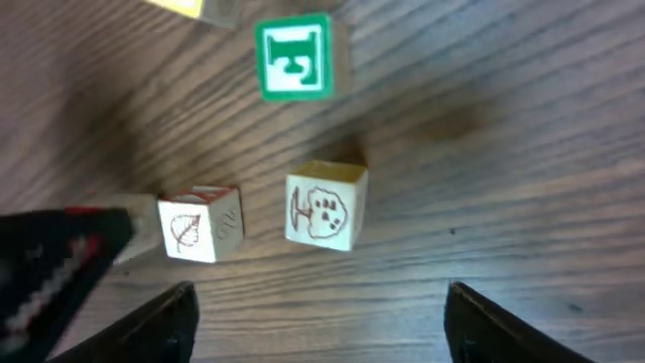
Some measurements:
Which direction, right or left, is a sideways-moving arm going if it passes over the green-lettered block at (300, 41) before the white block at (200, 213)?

left

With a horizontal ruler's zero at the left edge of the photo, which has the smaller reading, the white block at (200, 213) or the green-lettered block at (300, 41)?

the white block

